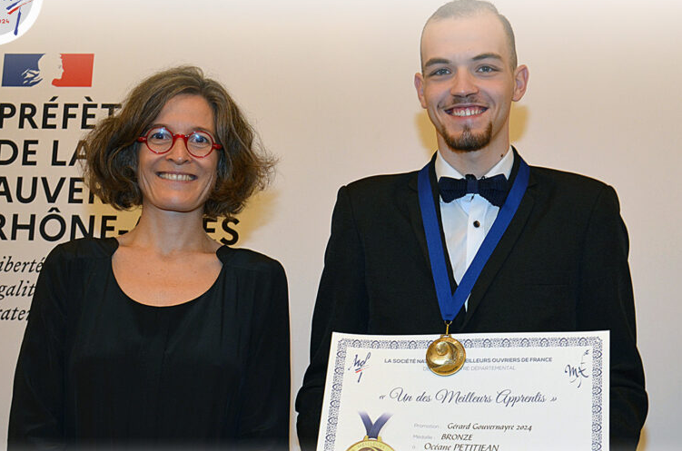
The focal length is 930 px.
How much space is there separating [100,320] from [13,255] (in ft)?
4.30

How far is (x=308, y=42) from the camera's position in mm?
3840

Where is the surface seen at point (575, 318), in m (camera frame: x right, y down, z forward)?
(0.67, 0.27, 2.63)

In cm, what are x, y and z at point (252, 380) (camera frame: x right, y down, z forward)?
(-26, 45, 271)

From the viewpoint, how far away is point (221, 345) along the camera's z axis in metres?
2.69

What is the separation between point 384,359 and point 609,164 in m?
1.54

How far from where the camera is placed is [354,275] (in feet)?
9.14

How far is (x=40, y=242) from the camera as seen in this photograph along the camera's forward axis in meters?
3.86

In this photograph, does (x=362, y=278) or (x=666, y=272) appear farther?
(x=666, y=272)

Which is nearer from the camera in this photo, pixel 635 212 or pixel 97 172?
pixel 97 172

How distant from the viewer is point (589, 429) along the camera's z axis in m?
2.39

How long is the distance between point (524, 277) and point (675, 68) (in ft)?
4.88

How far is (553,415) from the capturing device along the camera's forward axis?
242 centimetres

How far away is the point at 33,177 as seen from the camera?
12.7ft

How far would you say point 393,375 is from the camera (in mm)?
2556

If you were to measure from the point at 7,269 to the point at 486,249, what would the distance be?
2117 millimetres

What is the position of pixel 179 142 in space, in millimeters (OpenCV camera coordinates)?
(-483, -250, 2812)

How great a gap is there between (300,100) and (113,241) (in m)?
1.22

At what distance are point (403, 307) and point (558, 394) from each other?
512 mm

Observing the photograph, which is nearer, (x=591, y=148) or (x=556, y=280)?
(x=556, y=280)

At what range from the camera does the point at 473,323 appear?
2.61 meters
